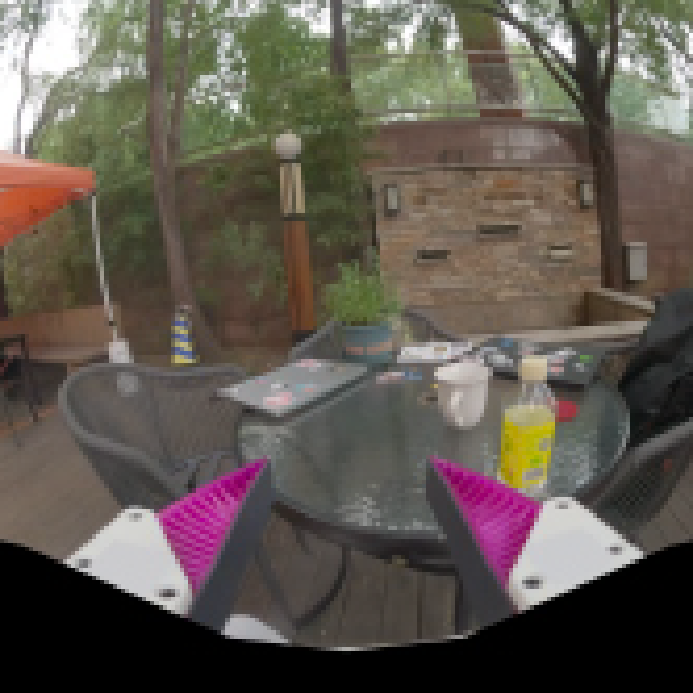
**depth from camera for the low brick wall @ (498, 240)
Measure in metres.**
3.34 meters

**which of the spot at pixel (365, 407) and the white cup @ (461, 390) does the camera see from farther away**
the spot at pixel (365, 407)

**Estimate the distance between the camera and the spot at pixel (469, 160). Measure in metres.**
3.18 meters

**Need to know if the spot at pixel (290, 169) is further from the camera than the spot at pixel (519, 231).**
no

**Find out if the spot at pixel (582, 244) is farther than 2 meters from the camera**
yes

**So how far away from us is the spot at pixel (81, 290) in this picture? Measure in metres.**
3.35 meters

